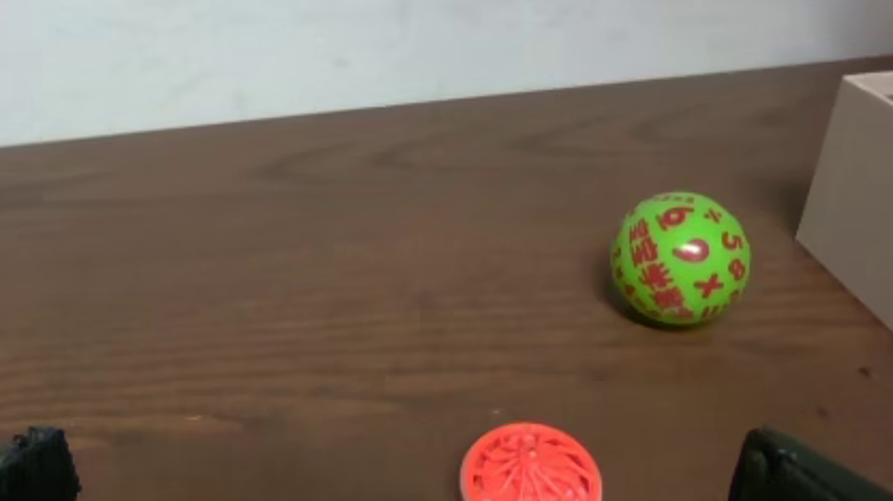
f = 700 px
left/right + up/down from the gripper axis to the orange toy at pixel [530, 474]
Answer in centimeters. 5.3 centimeters right, 12.7 centimeters down
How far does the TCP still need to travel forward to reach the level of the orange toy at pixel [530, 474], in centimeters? 12.0 centimeters
